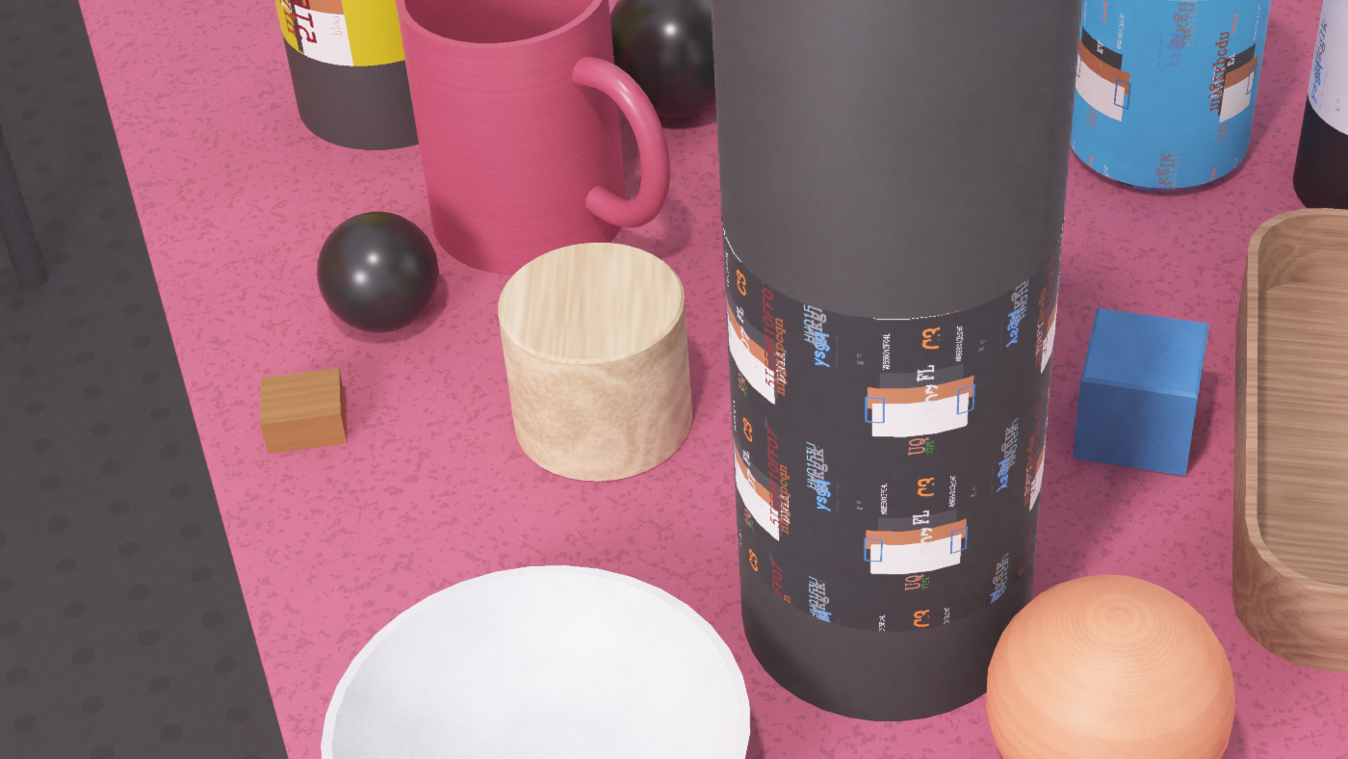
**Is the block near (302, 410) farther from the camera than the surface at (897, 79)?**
yes

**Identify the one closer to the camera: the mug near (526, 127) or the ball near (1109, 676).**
the ball

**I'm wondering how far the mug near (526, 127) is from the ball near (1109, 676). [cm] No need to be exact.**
around 30 cm

